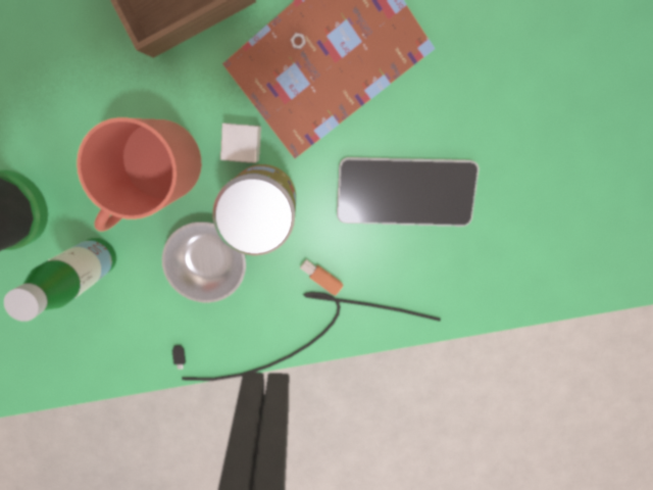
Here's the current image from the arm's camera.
deeper object, the bottle seen at 61,279 vs the mug seen at 137,167: The mug
measured distance the nut seen at 295,37 to the cube seen at 240,143: 5 inches
depth of the point at 610,170: 20 inches
